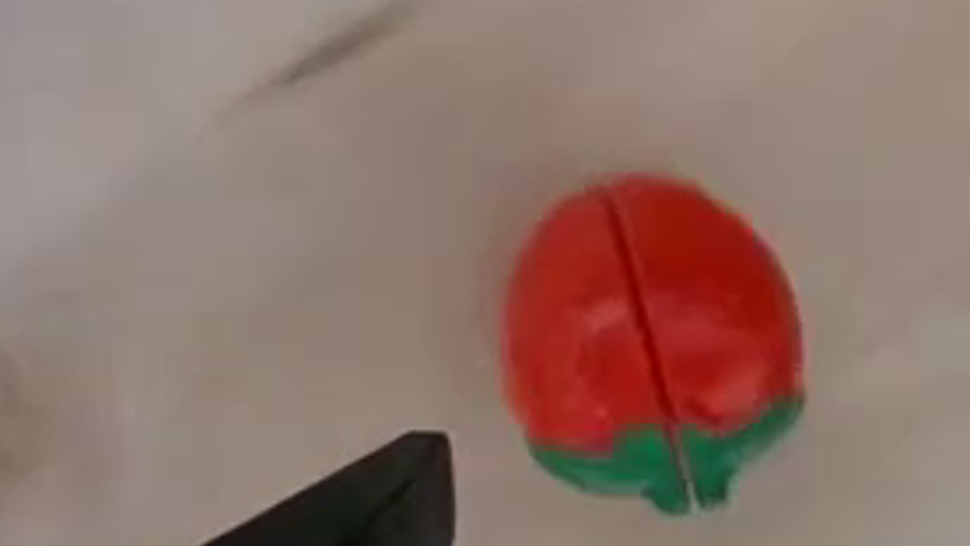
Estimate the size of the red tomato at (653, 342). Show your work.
Actual span ≈ 4.4 cm
Edges: (653, 176), (653, 502)
Span in the image = 502 - 176 = 326 px
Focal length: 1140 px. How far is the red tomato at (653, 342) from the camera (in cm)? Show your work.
Depth = focal length * actual span / span in the image = 1140 * 4.4 / 326 = 15.4 cm
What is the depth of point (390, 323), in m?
0.175
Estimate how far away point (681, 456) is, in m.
0.144
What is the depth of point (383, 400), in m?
0.177
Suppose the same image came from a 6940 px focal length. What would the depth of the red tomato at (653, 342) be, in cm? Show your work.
Depth = focal length * actual span / span in the image = 6940 * 4.4 / 326 = 93.7 cm
